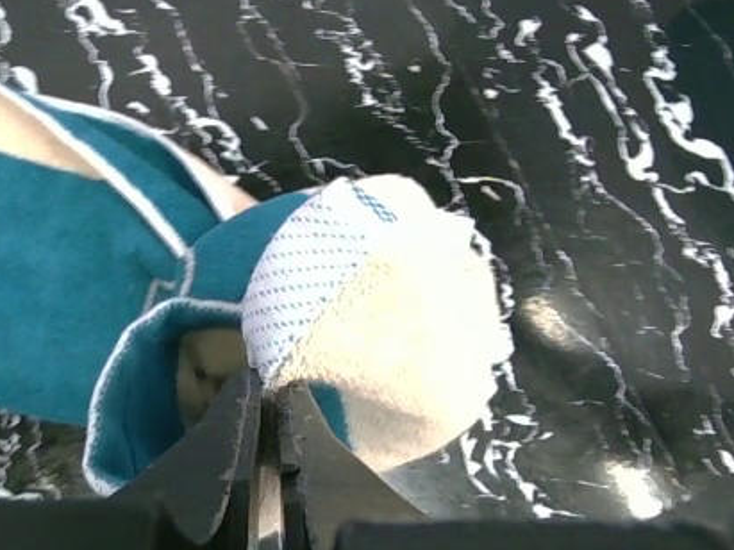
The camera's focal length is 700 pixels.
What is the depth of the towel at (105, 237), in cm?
37.3
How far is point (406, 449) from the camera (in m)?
0.162
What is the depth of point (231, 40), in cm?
41.1
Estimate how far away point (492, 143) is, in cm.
41.4
